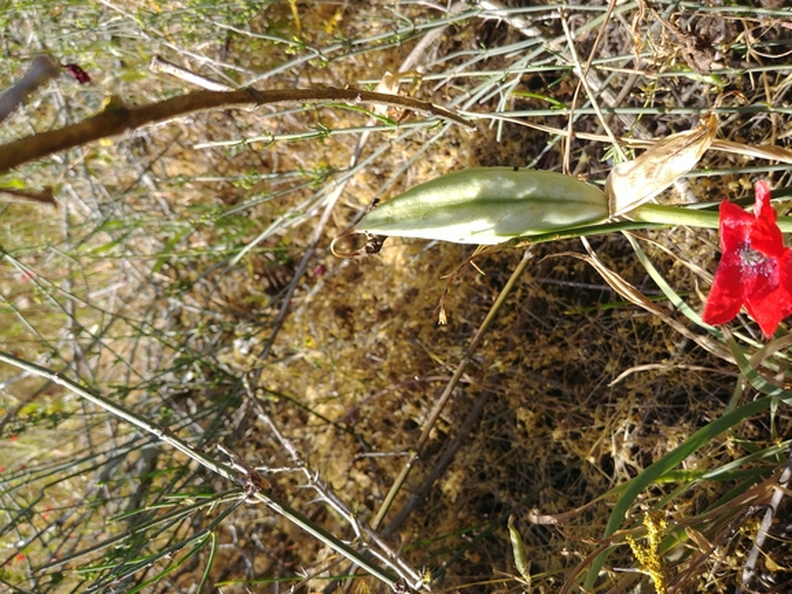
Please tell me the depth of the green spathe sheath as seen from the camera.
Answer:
335 millimetres
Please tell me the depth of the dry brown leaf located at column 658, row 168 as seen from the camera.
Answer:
330 millimetres
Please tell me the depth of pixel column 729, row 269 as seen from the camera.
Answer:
334 millimetres
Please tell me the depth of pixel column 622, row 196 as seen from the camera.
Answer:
331 millimetres
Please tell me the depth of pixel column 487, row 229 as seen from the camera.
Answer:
337 millimetres
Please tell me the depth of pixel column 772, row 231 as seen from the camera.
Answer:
318 millimetres
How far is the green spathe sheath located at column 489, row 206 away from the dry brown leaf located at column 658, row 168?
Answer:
49 millimetres
